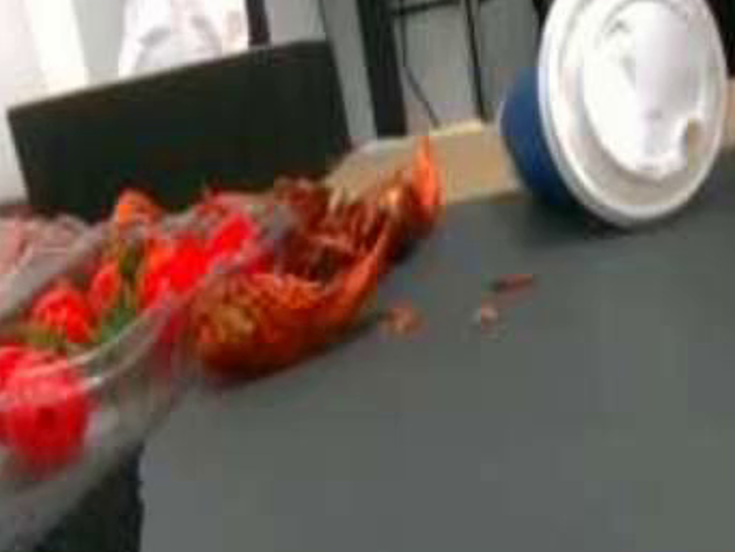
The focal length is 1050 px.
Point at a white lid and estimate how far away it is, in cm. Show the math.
Pixel: (628, 48)
Edge pixels: (542, 95), (724, 79)
Span in the image = sqrt((724 - 542)**2 + (95 - 79)**2) = 183 px
Actual span ~ 8.4 cm
Distance = focal length * actual span / span in the image = 1050 * 8.4 / 183 = 48.2 cm
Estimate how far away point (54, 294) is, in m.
0.435
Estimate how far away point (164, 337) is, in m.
0.377
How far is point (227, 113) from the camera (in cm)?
76.3
